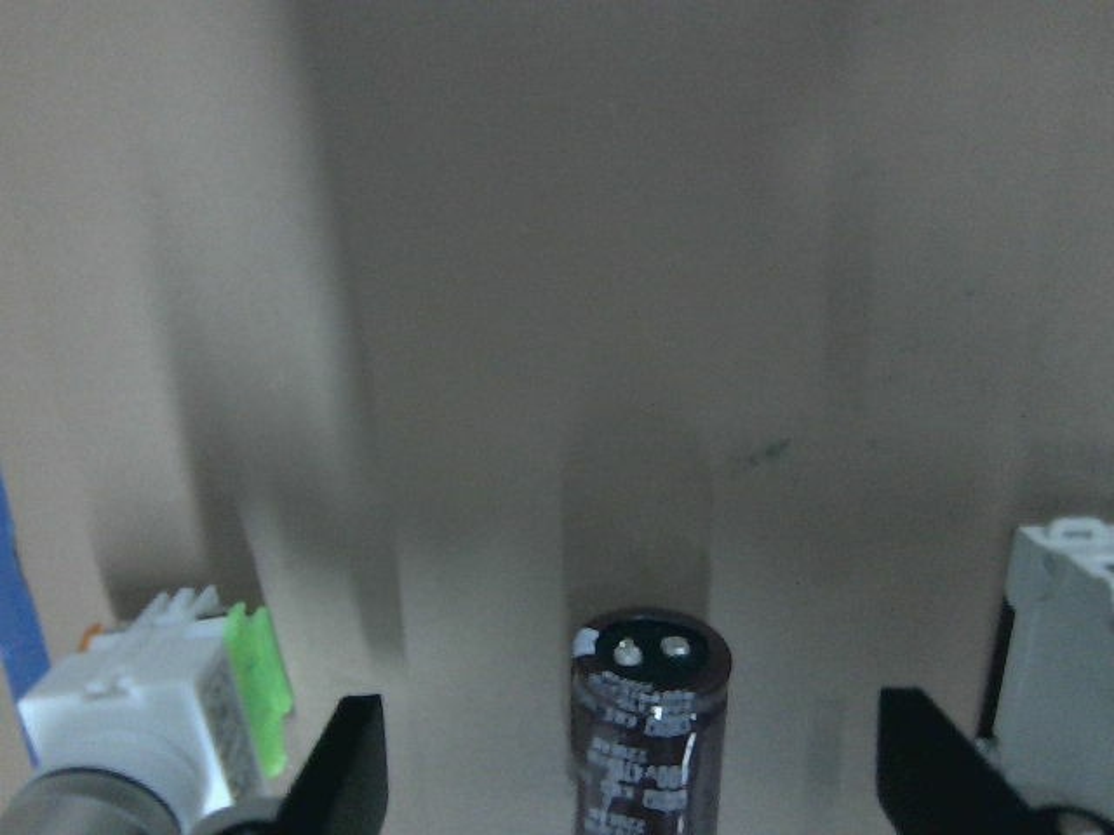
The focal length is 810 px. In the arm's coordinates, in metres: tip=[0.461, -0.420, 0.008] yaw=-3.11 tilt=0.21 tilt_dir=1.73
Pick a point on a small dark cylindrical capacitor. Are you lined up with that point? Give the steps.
Small dark cylindrical capacitor: pixel (651, 668)
Going straight down, the gripper lands at: (624, 709)
Error right in the picture ≈ 0.004 m
Error up in the picture ≈ 0.013 m
Picture right, in the arm's axes = (cos(yaw), sin(yaw)) = (cos(-3.11), sin(-3.11)) = (-1.000, -0.032)
Picture up, in the arm's axes = (-sin(yaw), cos(yaw)) = (0.032, -1.000)
Move = error right × picture right + error up × picture up = 0.004 × (-1.000, -0.032) + 0.013 × (0.032, -1.000) = (-0.004, -0.013) m
New position = tip + move = (0.461, -0.420) + (-0.004, -0.013) = (0.457, -0.433) m
Length of the move = √((-0.004)² + (-0.013)²) = 0.014 m
Lined up (within 0.02 m)? 0.014 < 0.02, so yes
